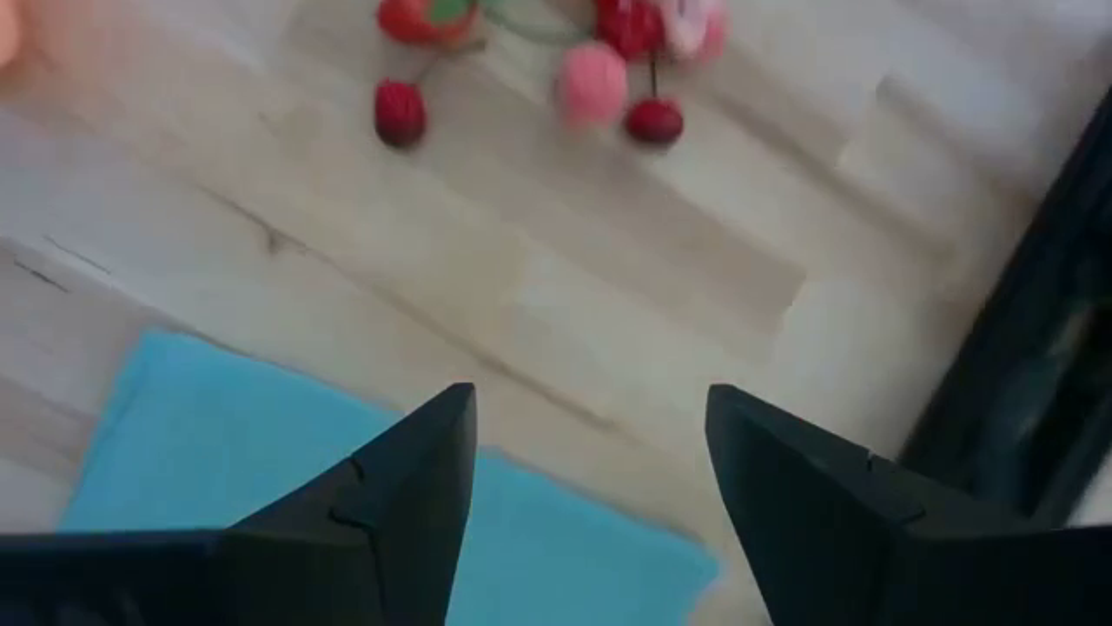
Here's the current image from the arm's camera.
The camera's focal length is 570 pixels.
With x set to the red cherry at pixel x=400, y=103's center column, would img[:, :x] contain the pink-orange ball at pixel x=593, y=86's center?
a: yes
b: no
b
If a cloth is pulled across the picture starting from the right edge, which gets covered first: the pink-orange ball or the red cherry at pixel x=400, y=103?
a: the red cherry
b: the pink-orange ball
b
